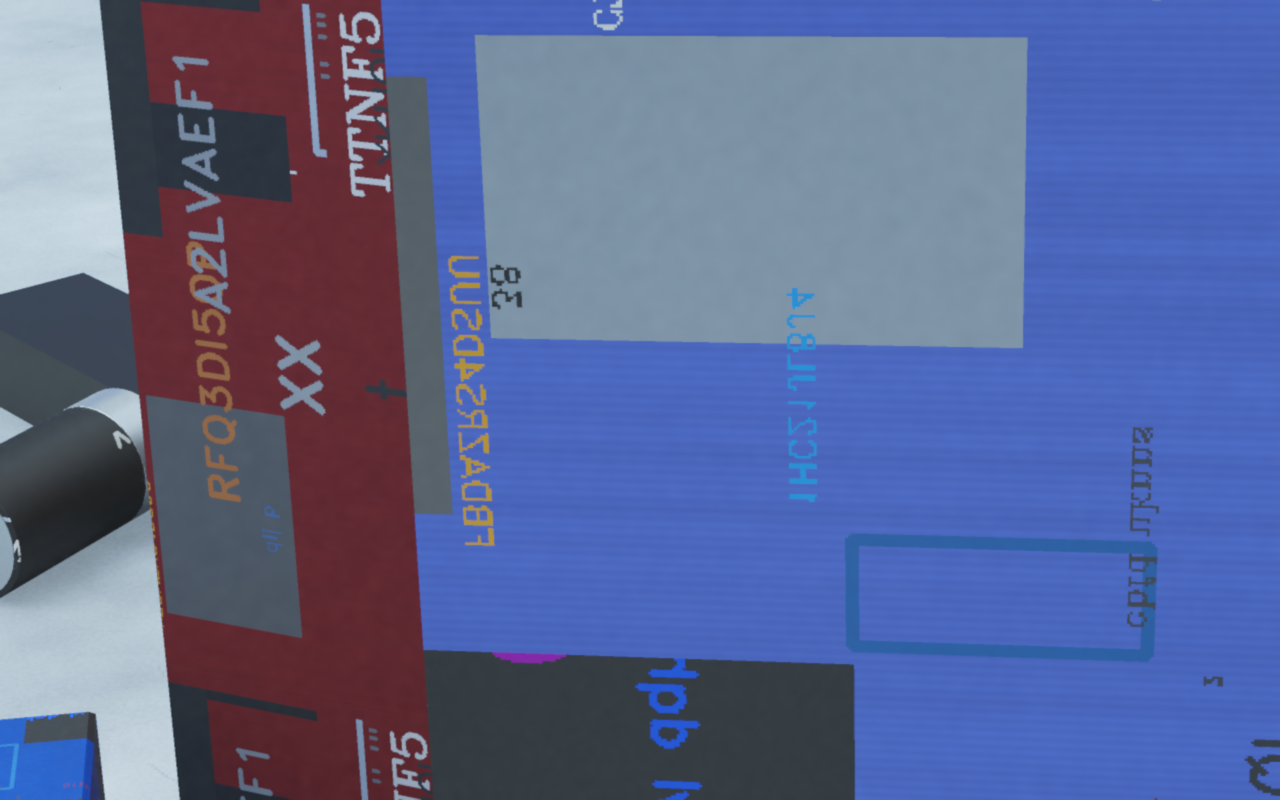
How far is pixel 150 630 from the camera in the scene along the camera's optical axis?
1.848 feet

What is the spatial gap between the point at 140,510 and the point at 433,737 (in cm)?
41.6

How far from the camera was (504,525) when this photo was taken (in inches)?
7.44

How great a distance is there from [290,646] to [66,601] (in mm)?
194

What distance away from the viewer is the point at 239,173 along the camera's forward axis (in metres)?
0.371

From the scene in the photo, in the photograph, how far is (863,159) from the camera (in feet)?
0.581

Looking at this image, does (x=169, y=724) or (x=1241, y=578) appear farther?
(x=169, y=724)

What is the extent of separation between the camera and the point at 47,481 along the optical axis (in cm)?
57.6

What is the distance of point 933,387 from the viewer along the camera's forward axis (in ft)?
0.596

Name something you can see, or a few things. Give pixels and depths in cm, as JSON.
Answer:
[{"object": "battery", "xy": [70, 484], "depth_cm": 58.0}]

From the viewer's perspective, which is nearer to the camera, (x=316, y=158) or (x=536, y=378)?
(x=536, y=378)

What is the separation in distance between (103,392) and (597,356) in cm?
43.7

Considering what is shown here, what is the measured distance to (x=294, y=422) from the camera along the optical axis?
380 millimetres

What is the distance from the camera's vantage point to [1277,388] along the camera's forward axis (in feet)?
0.586

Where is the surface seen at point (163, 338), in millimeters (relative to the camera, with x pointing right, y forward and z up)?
(-61, 385, 8)

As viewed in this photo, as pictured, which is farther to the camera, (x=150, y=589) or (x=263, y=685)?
(x=150, y=589)

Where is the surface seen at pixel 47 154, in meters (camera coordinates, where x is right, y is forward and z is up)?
(-0.168, 0.856, 0.070)

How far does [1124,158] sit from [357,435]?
0.213 m
